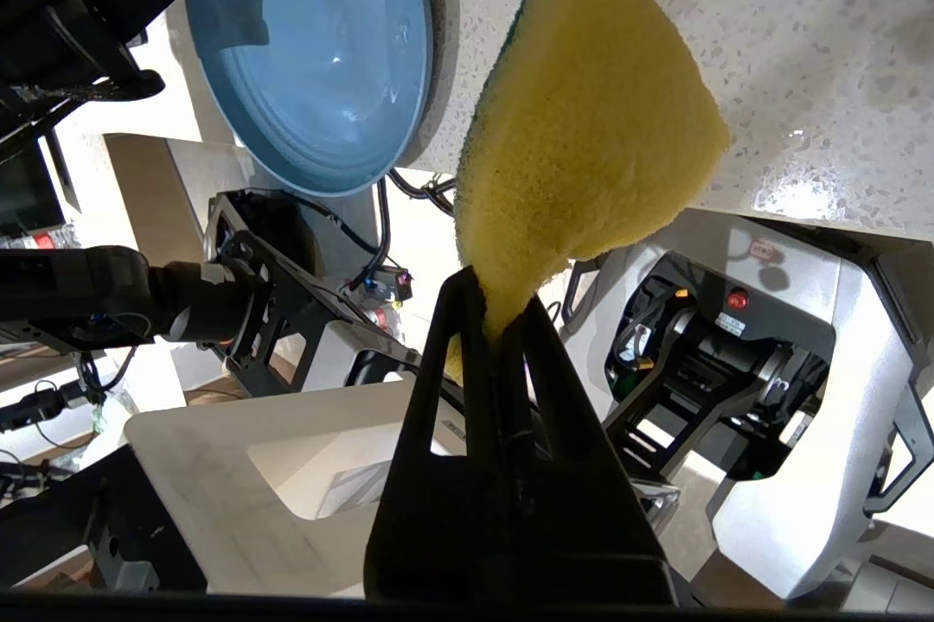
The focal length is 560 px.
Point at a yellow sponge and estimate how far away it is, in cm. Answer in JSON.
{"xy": [599, 132], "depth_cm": 10.6}
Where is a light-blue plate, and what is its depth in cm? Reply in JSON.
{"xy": [315, 63], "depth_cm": 38.5}
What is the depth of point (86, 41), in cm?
28.8
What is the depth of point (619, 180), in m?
0.109
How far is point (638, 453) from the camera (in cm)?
85.6
